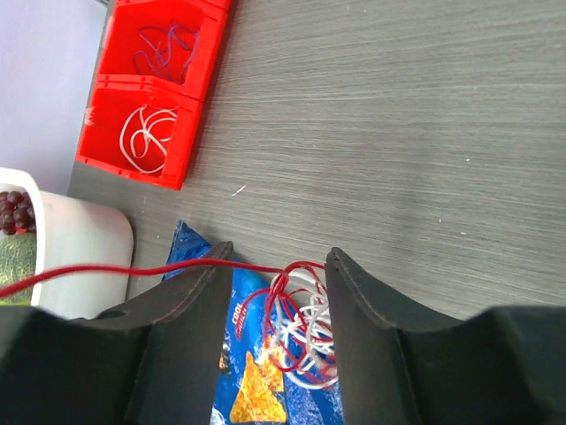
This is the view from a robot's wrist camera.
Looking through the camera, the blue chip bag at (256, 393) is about 36 cm away.
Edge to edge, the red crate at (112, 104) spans 12 cm.
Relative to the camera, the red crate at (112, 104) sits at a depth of 51 cm.
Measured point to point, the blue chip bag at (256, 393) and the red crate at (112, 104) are 44 cm apart.
